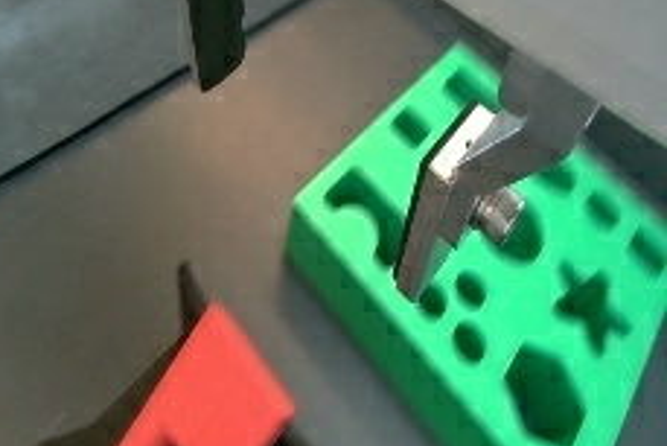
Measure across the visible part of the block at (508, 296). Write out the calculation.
Real span ≈ 24.1 cm
Endpoints: (402, 395), (624, 189)
Apparent span = √((624 - 402)² + (395 - 189)²) = 303 px
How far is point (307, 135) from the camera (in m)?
0.42
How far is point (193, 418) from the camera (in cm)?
23.4
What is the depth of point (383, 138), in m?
0.36
